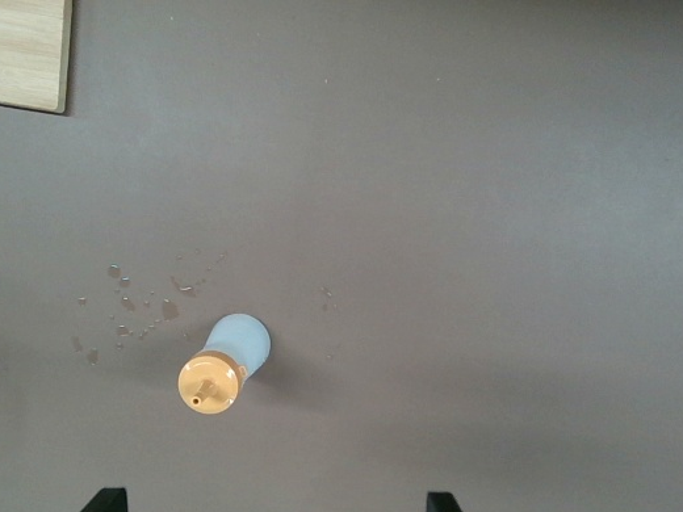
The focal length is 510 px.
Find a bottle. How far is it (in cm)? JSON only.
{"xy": [237, 348], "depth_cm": 49.1}
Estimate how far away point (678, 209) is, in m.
0.554
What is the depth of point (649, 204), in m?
0.554
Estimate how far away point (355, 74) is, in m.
0.540
